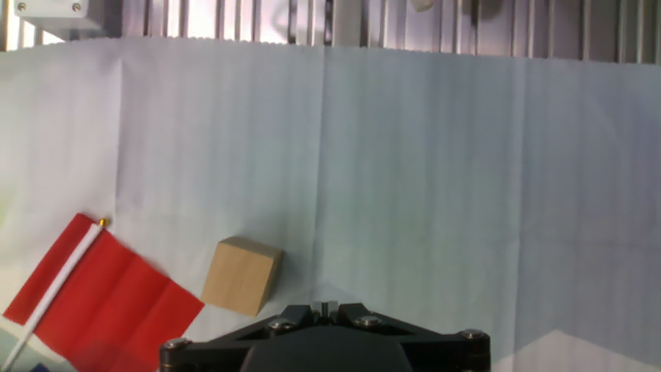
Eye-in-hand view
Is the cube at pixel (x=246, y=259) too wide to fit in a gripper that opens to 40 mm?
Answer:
yes
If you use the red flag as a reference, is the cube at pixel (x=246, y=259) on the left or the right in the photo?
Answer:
right
